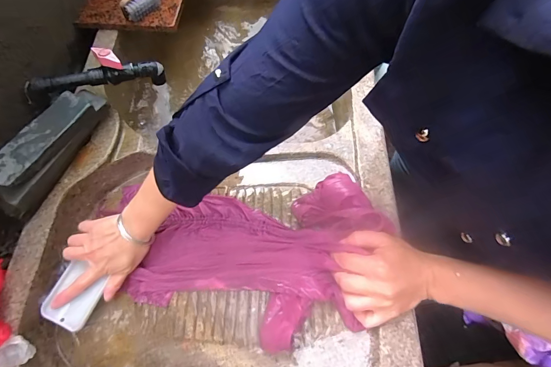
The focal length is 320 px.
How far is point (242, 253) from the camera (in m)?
0.431
